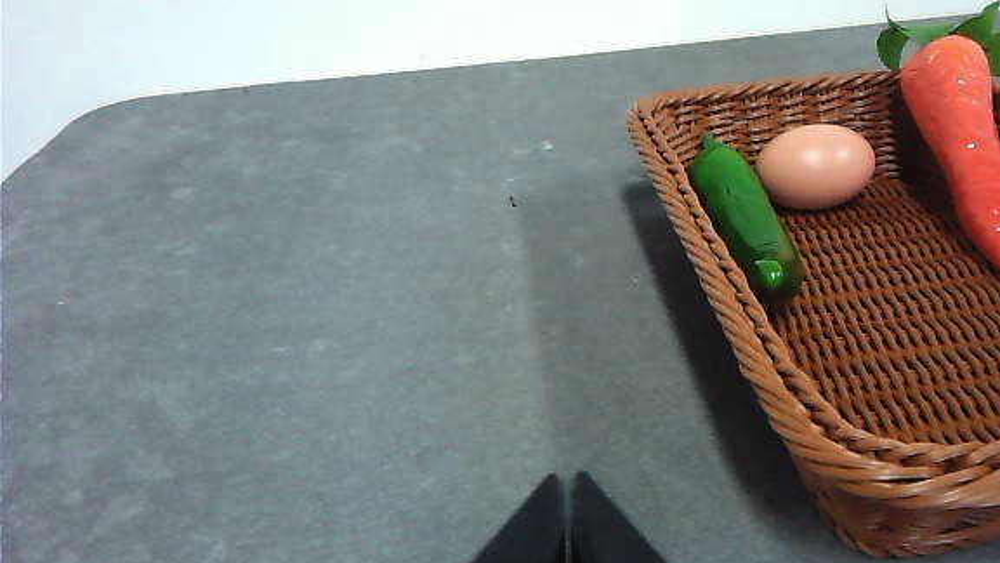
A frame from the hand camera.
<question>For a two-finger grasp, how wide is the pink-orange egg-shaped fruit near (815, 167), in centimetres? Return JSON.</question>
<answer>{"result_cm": 6.0}</answer>
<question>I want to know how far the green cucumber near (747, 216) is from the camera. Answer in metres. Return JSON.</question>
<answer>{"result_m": 0.359}</answer>
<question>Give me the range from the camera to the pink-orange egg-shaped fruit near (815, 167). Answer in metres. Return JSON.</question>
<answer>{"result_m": 0.395}</answer>
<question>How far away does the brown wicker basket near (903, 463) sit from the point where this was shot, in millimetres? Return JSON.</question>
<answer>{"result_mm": 199}</answer>
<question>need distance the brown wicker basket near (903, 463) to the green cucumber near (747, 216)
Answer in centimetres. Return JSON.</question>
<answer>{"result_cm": 17.9}</answer>
